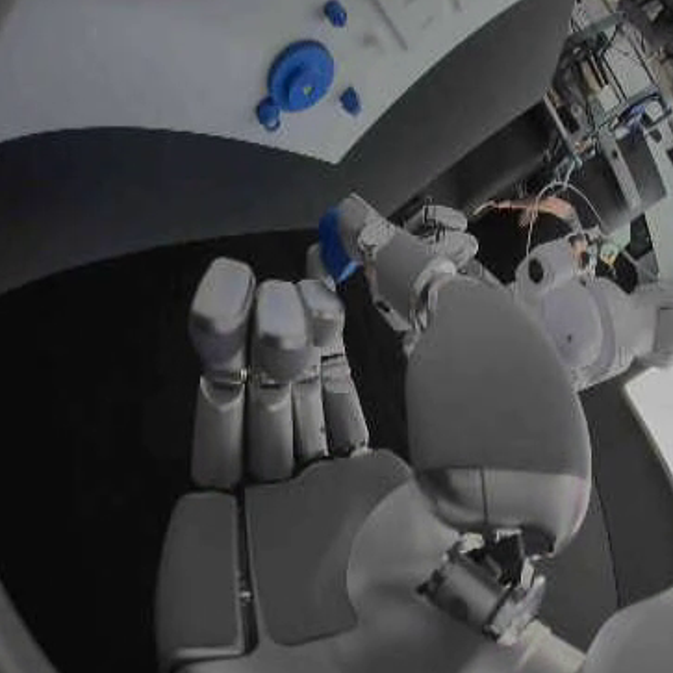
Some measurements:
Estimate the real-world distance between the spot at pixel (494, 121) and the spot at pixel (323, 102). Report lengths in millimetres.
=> Approx. 488 millimeters
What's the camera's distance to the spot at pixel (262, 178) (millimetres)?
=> Approx. 296 millimeters
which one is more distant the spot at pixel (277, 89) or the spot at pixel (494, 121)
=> The spot at pixel (494, 121)
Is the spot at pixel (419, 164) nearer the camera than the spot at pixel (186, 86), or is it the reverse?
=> The spot at pixel (186, 86)
